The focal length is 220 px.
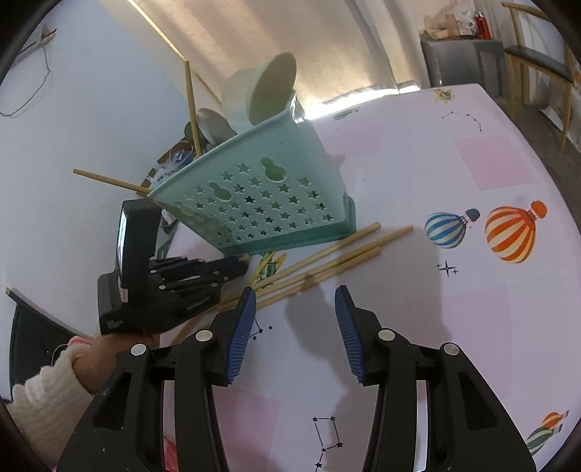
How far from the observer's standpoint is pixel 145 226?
0.447 feet

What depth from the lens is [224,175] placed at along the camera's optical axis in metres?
0.18

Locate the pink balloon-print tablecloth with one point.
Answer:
(490, 156)

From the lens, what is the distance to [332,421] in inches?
5.36

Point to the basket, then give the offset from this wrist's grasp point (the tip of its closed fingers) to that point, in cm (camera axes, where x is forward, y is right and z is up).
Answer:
(269, 203), offset (7.3, -2.7, 6.8)

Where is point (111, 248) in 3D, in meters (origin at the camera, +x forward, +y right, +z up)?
(0.976, -1.084, -0.054)

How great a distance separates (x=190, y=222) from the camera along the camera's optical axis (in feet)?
0.79

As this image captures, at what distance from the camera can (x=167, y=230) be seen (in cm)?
115.8

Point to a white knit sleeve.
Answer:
[47,392]

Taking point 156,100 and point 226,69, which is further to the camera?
point 226,69

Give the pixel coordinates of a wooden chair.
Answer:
(539, 66)

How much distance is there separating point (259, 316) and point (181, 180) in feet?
0.53

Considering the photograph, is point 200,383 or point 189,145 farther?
point 189,145

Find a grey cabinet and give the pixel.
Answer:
[461,58]

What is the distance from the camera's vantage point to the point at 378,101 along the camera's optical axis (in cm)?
34.4

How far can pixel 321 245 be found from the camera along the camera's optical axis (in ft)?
0.79

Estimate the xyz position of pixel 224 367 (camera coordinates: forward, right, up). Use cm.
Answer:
(6.5, -2.5, -4.4)

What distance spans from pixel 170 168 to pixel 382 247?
131.4cm

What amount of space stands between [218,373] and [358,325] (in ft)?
0.19

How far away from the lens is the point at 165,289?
15.3 cm

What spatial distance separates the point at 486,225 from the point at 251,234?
25.0cm

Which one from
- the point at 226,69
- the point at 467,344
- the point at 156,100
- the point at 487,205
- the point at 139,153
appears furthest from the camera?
the point at 139,153
